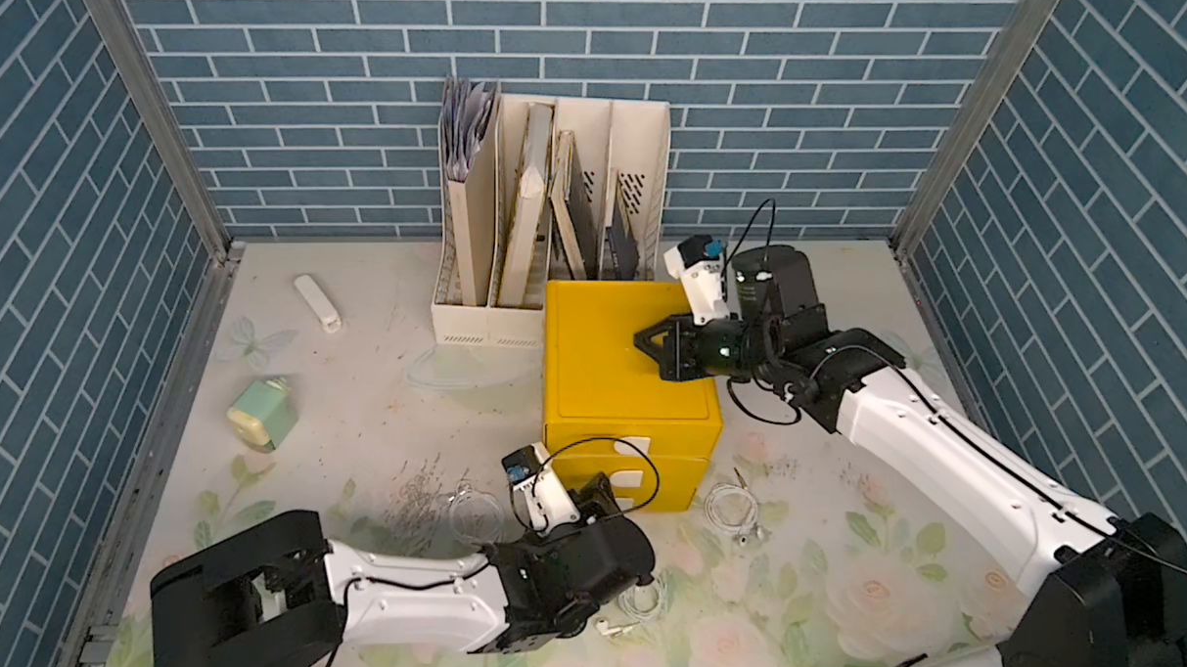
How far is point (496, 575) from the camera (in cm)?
60.4
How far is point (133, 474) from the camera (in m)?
1.010
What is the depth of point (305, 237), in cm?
126.9
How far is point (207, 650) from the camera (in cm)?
44.1
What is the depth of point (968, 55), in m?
1.009
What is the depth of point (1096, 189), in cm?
85.1
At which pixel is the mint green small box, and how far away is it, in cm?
(262, 412), 93.7 cm
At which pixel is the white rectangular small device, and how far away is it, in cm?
(329, 319), 109.4 cm
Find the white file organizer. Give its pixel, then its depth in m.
(537, 192), 0.940 m
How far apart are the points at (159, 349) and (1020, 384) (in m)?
1.242
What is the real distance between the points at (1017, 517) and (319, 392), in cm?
85.0
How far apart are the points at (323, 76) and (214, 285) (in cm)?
43.5
